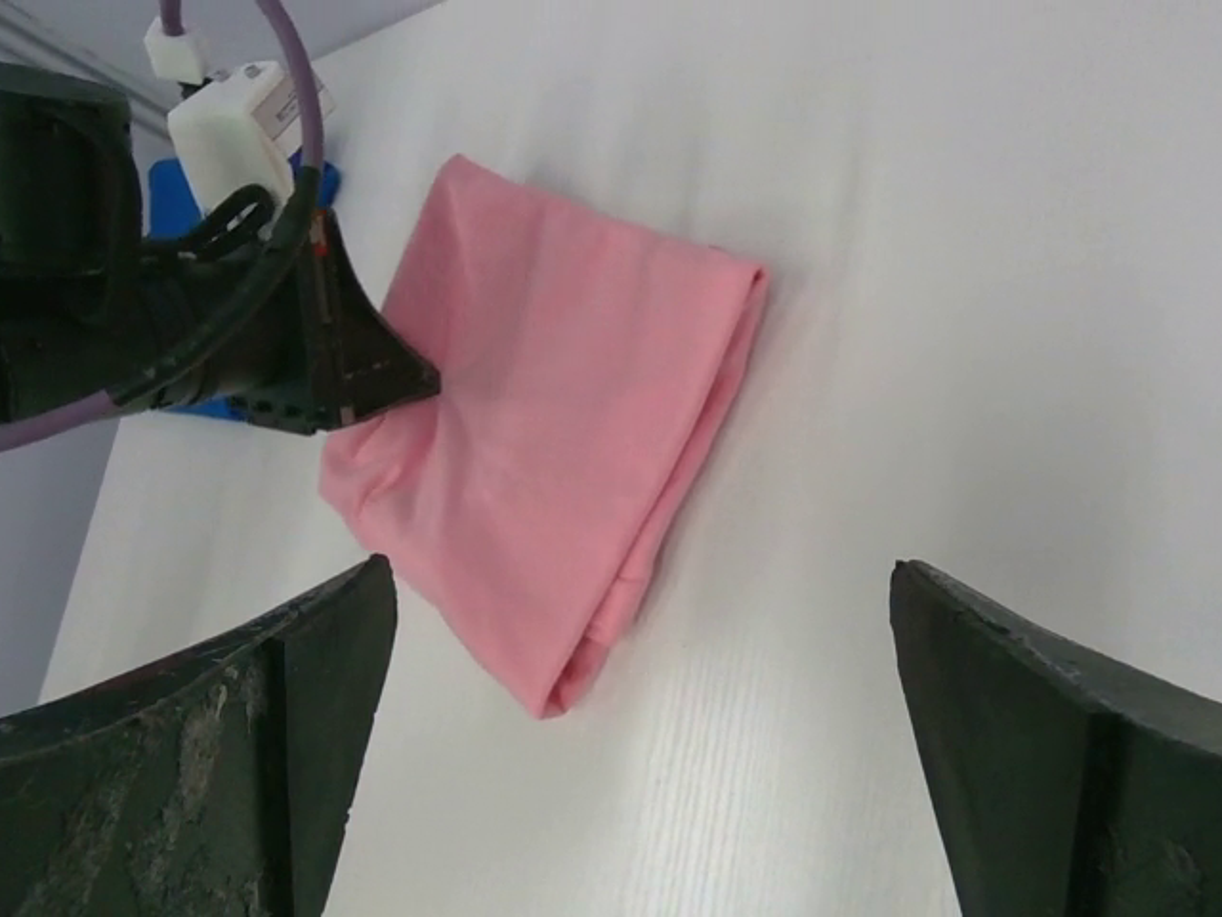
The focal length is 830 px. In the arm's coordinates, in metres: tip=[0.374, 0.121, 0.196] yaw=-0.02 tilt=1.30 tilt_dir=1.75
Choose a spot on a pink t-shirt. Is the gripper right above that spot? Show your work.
Pink t-shirt: pixel (541, 440)
Going straight down, the gripper lands at: (933, 677)
Offset right in the image: about -0.173 m
Offset up in the image: about 0.123 m
Image right, in the arm's axes = (cos(yaw), sin(yaw)) = (cos(-0.02), sin(-0.02)) = (1.000, -0.020)
Image up, in the arm's axes = (-sin(yaw), cos(yaw)) = (0.020, 1.000)
Move = offset right * image right + offset up * image up = -0.173 * (1.000, -0.020) + 0.123 * (0.020, 1.000) = (-0.171, 0.126) m
New position = tip + move = (0.374, 0.121) + (-0.171, 0.126) = (0.203, 0.247) m
Distance to move = sqrt((-0.171)^2 + 0.126^2) = 0.212 m
Lined up (within 0.02 m)? 0.212 >= 0.02, so no
